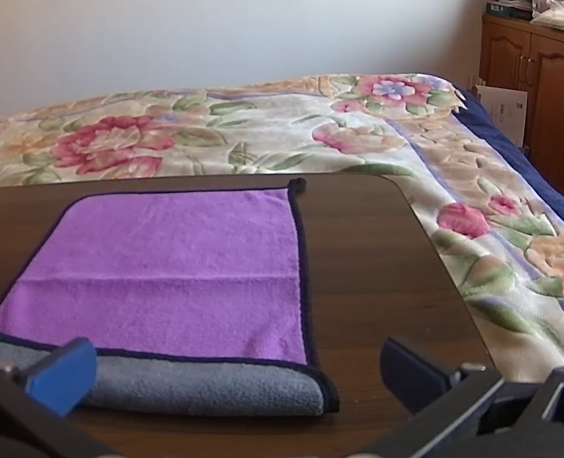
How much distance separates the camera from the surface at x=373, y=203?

20 in

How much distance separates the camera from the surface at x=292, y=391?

10 in

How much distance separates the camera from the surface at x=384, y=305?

14 in

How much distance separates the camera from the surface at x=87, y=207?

20 in

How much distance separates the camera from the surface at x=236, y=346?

12 in

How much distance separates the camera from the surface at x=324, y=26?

64 in

